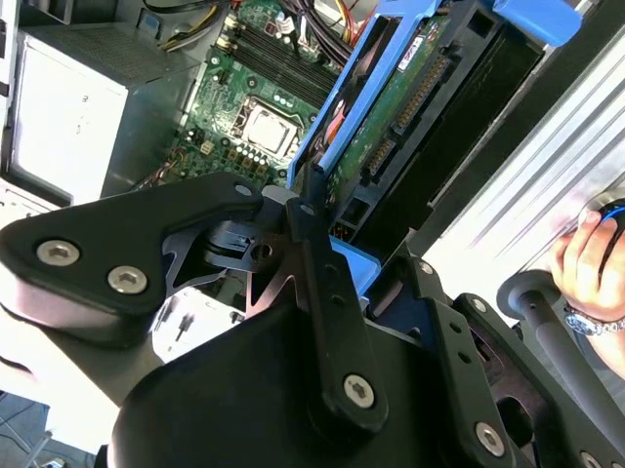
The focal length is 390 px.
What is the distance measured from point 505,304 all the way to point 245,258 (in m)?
0.502

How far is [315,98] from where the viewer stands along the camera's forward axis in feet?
1.324

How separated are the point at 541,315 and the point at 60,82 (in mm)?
553

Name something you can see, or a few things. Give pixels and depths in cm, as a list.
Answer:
- wristwatch (584,322): 51.1 cm

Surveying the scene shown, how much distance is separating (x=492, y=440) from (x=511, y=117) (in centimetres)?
23.4

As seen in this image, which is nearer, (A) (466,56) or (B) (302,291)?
(B) (302,291)

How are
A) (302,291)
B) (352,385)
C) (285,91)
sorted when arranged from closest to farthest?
1. (352,385)
2. (302,291)
3. (285,91)

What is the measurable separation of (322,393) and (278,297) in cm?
4.2

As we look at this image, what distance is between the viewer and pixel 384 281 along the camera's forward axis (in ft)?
0.440

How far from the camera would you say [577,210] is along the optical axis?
1.483 ft

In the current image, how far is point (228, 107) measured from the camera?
422mm

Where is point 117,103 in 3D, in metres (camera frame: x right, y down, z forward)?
(-0.146, -0.097, 0.289)

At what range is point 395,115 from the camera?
11.8 centimetres

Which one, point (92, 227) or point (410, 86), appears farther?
point (410, 86)

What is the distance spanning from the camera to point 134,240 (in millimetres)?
78

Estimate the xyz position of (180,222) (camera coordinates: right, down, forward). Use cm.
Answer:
(-3.0, -0.2, 8.9)

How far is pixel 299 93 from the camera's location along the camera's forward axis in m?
0.400

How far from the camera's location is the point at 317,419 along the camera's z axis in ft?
0.205
